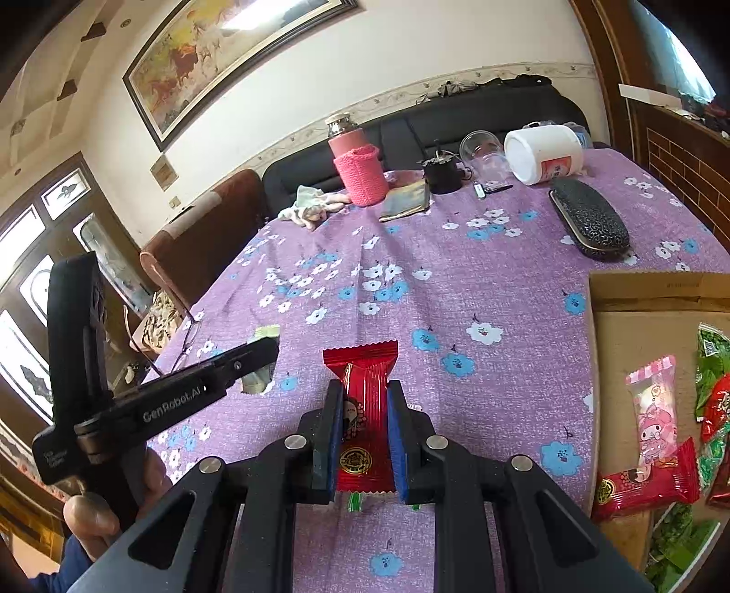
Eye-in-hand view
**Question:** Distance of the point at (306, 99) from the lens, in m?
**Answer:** The point at (306, 99) sits about 1.287 meters away.

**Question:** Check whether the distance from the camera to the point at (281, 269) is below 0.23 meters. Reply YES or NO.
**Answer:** NO

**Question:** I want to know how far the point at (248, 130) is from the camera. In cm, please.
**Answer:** 147.8 centimeters, roughly.

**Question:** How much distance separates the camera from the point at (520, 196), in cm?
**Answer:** It's roughly 32.1 centimeters from the lens.

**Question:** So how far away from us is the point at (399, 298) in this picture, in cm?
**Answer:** Roughly 25.8 centimeters from the viewpoint.

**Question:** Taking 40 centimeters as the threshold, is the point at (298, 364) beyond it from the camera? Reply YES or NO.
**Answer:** NO

